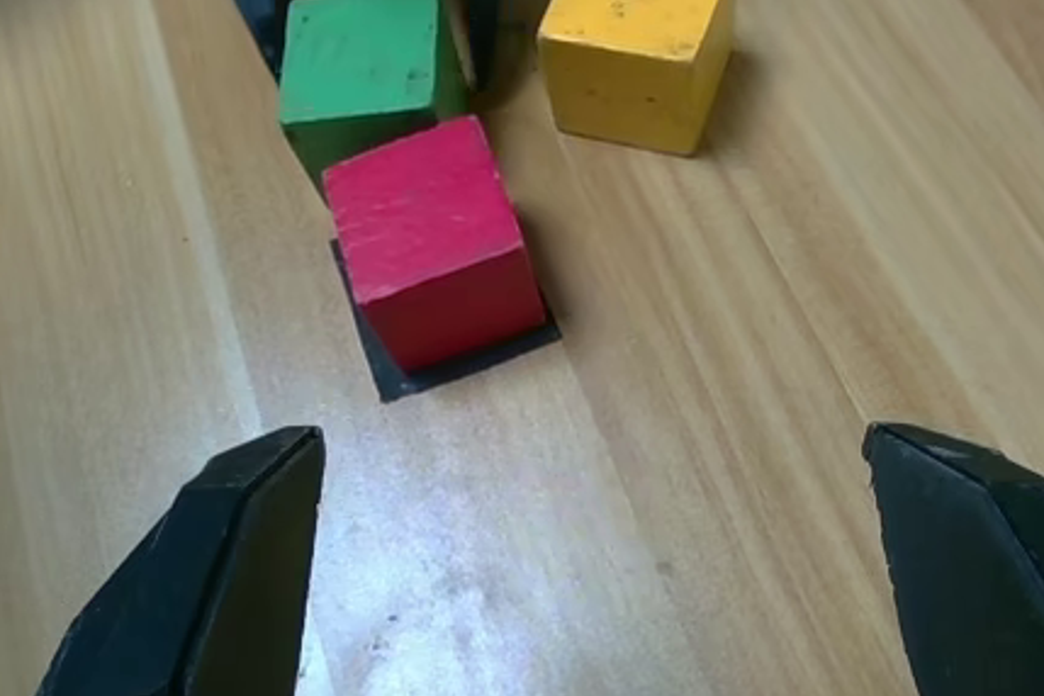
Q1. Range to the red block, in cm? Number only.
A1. 21.6

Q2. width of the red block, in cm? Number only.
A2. 3.9

